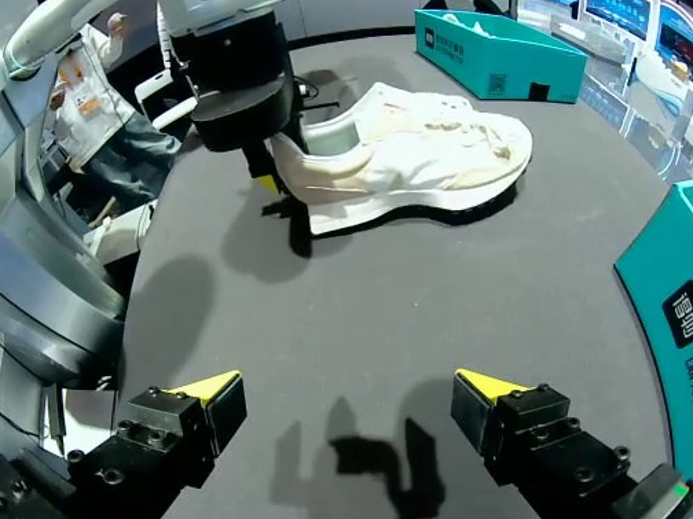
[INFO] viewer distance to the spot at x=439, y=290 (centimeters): 26.6
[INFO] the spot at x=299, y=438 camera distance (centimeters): 20.6
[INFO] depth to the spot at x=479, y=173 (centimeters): 27.2
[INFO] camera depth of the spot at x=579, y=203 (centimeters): 30.1
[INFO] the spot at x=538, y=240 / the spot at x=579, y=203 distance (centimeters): 11.9
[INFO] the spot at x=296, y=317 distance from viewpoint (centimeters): 27.1
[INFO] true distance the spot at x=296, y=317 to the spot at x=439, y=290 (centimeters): 13.9
